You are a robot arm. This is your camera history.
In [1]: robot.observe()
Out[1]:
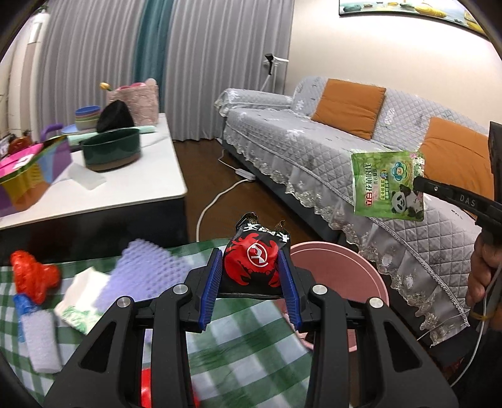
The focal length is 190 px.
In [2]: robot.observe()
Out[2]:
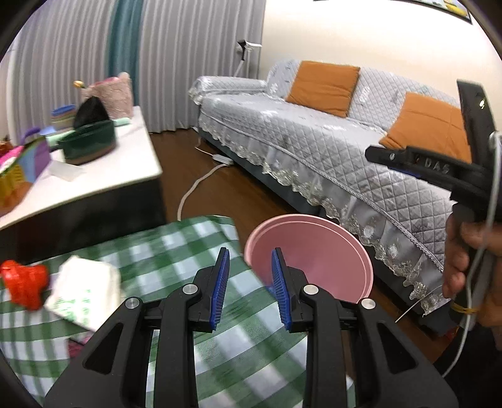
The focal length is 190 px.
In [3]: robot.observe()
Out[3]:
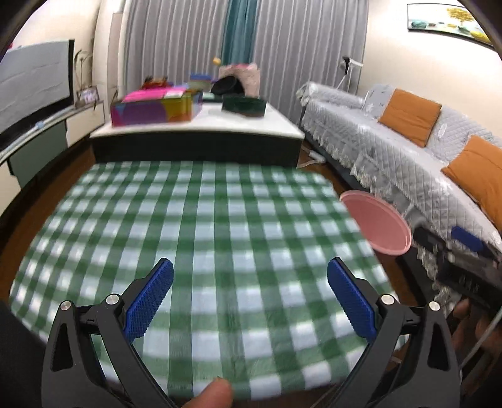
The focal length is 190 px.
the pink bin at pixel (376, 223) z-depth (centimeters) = 54
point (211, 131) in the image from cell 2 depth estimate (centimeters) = 135
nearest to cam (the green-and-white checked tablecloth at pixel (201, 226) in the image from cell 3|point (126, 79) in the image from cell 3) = green-and-white checked tablecloth at pixel (201, 226) in the image from cell 3
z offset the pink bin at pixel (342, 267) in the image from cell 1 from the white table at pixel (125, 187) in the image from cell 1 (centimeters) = 14
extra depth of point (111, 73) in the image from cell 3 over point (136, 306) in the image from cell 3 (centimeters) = 113
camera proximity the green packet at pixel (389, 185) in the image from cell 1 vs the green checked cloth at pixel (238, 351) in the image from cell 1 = green checked cloth
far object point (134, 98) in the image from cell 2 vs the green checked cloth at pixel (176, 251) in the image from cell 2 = point (134, 98) in the image from cell 2
